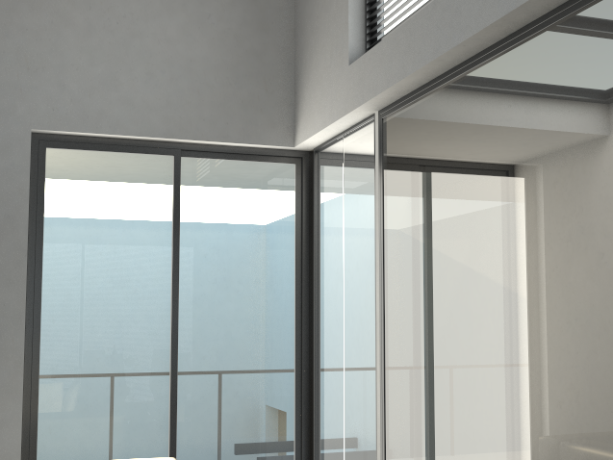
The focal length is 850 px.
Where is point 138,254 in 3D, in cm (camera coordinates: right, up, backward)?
(-118, -17, -605)

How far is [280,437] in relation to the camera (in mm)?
6260

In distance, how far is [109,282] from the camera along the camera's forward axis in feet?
19.6

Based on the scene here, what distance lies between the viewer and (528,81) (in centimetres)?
366

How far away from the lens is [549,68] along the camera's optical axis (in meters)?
3.51

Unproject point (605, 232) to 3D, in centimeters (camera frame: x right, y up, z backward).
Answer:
(111, -1, -313)

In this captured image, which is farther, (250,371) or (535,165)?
(250,371)

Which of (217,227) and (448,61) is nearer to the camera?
(448,61)

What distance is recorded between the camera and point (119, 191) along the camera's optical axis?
6.05 meters

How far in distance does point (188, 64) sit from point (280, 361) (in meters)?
2.26

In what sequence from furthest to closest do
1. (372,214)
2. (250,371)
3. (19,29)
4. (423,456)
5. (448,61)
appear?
(250,371) → (19,29) → (372,214) → (423,456) → (448,61)

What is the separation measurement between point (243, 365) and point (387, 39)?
8.79 ft

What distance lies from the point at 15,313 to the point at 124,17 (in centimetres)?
218

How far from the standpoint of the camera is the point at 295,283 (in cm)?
641

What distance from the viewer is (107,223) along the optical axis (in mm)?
6002

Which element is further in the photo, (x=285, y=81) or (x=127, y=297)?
(x=285, y=81)

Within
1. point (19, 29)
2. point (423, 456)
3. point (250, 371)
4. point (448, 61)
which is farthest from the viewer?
point (250, 371)

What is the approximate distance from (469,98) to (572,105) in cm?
86

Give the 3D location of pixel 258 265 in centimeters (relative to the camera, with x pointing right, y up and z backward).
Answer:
(-36, -26, -634)

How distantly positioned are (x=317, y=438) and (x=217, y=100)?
2553 millimetres

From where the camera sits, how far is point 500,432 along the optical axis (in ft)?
12.4

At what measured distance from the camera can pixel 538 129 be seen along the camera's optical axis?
3.57m

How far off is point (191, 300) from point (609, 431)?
3649 millimetres
